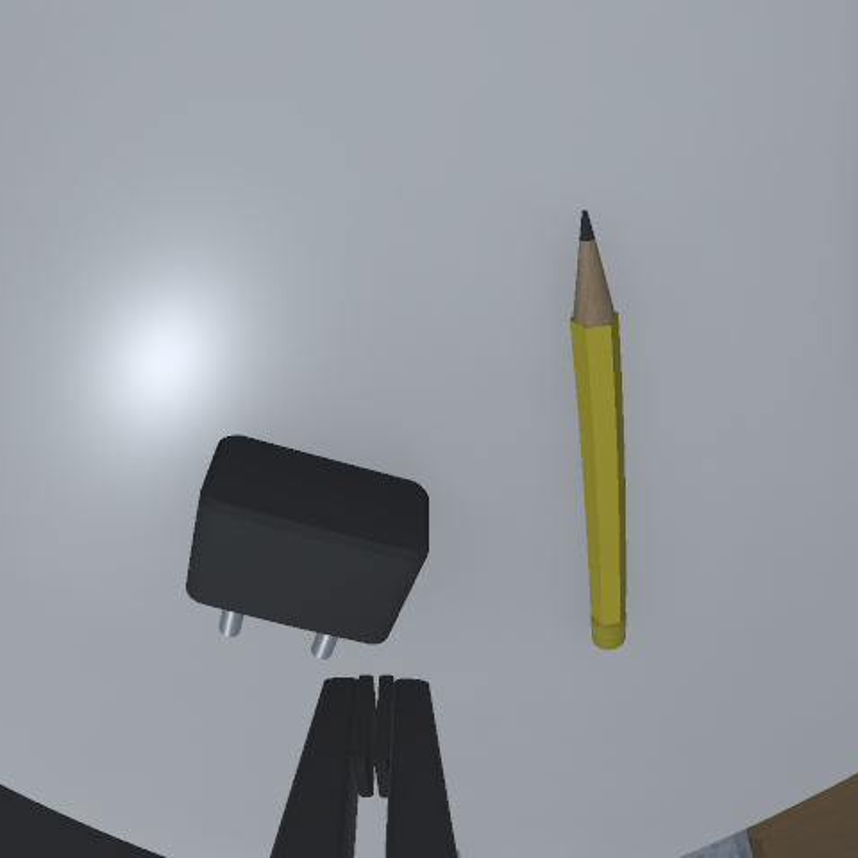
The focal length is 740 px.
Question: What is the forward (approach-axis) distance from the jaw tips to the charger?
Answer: 7 millimetres

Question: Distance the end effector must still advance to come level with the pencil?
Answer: 20 millimetres

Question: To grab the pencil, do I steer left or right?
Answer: right

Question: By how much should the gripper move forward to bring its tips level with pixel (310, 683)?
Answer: 28 millimetres

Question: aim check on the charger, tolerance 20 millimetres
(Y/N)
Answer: N

